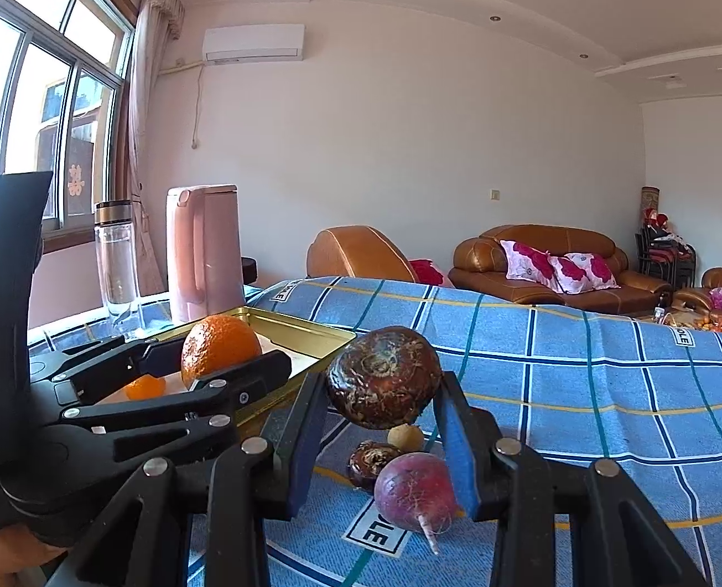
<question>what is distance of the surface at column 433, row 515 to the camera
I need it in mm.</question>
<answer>It's about 153 mm away.</answer>
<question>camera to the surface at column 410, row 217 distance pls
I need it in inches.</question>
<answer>It's 105.6 in away.</answer>
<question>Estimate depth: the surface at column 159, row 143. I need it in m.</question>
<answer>Close to 2.147 m.</answer>
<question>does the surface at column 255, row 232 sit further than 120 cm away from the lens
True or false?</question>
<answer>true</answer>
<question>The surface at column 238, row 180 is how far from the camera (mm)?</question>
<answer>It's roughly 2371 mm from the lens.</answer>
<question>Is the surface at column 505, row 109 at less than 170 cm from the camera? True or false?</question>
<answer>false</answer>
